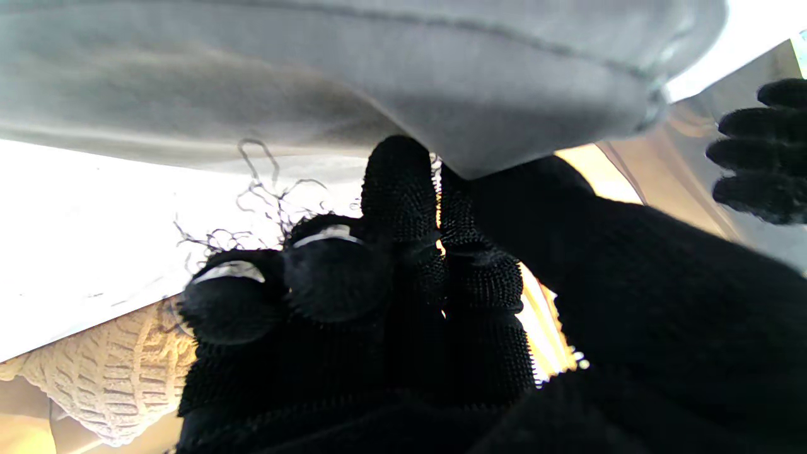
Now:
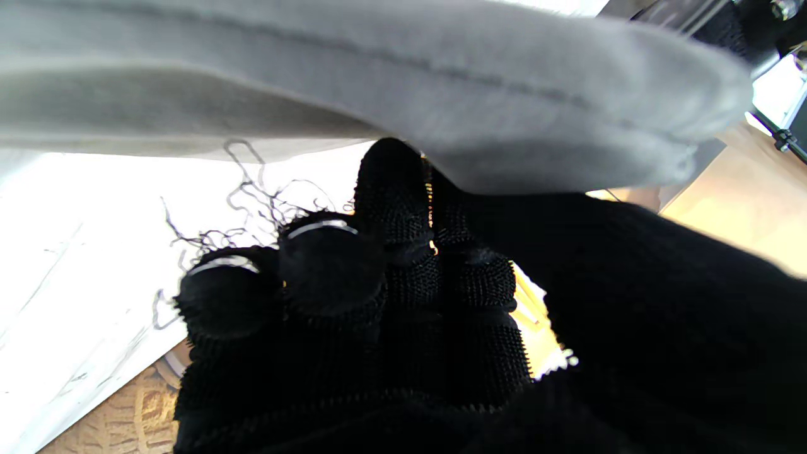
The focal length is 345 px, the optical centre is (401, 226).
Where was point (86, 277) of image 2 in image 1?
[131, 206]
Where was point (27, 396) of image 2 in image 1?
[39, 302]
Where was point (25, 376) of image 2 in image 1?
[42, 284]
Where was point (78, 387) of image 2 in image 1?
[92, 304]
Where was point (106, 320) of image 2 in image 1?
[138, 252]
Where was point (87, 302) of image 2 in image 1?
[125, 231]
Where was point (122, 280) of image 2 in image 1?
[167, 218]
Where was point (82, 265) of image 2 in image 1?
[132, 194]
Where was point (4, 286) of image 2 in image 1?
[42, 195]
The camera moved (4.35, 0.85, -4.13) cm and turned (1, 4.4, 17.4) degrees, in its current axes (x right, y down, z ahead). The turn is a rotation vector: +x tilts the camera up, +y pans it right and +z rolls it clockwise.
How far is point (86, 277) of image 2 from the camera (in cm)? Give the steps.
Match in image 1: (131, 206)
Lens distortion: small
Corrected for the turn = (131, 206) rotated by (-1, -4.4, -17.4) degrees = (93, 302)
Disparity in y = 302 − 277 = 25 px
Pixels from centre = 302 − 226 = 76 px
Depth = (focal length × move down − pixels from centre × move ahead) / disparity = (345 × 0.85 − 76 × (-4.13)) / 25 = (293.25 − (-313.88)) / 25 = 607.13 / 25 = 24.3 cm
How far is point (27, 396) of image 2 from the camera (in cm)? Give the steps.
Match in image 1: (39, 302)
Lens distortion: too large to triangulate
Estimated depth ≈ 30.8 cm
